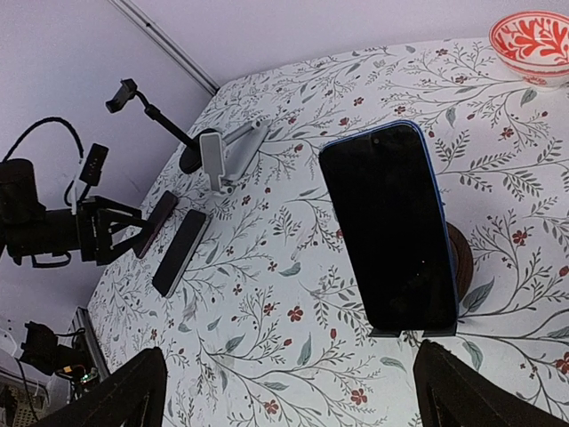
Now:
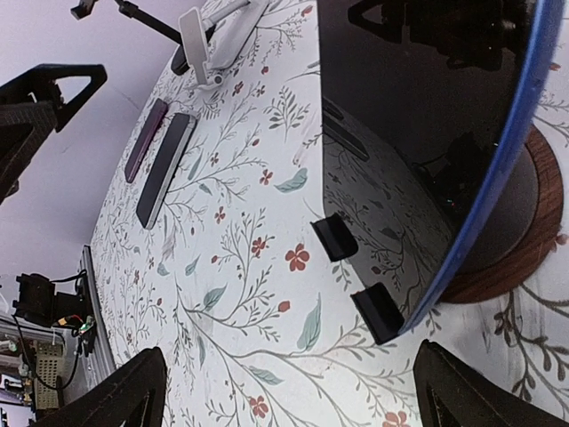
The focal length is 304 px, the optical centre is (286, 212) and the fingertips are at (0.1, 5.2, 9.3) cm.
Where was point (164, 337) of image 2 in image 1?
[187, 376]
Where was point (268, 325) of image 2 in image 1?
[277, 354]
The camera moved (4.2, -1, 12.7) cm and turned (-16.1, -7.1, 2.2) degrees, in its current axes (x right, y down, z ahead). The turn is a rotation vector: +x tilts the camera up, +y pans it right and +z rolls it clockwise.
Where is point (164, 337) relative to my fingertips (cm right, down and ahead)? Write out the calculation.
Same point in image 1: (187, 376)
Lens distortion: significant, but it mostly cancels in the depth
With the camera's turn undone = (187, 376) rotated by (16.1, 7.1, -2.2) degrees = (239, 277)
Shift in x = 239 − 164 = 75 px
Pixels from centre = 239 − 286 = -47 px
Depth = (focal length × move right − pixels from centre × move ahead) / shift = (304 × 4.2 − (-47) × 12.7) / 75 = (1276.8 − (-596.9)) / 75 = 1873.7 / 75 = 25.0 cm
Right of the camera ≈ -11.3 cm
Down from the camera ≈ 11.7 cm
From the fingertips = (right, down, depth) − fingertips = (-11.3, 11.7, 25.0) − (0.1, 5.2, 9.3) = (-11.4, 6.5, 15.7) cm
Is that point where the fingertips would close? no
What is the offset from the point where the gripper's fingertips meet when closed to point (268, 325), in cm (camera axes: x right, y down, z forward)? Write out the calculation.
Same point in image 1: (277, 354)
Lens distortion: too large to triangulate
Depth ≈ 17.3 cm
Right of the camera ≈ -1.0 cm
Down from the camera ≈ 6.8 cm
From the fingertips = (right, down, depth) − fingertips = (-1.0, 6.8, 17.3) − (0.1, 5.2, 9.3) = (-1.1, 1.6, 8.0) cm
Is that point where the fingertips would close? no
